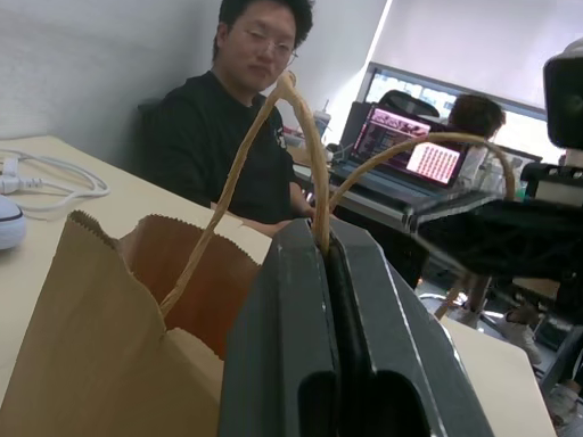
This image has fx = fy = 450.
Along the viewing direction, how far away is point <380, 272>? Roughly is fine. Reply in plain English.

About 7 centimeters from the camera.

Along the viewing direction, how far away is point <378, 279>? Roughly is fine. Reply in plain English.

About 7 centimeters from the camera.

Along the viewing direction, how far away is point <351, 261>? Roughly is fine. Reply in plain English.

About 7 centimeters from the camera.

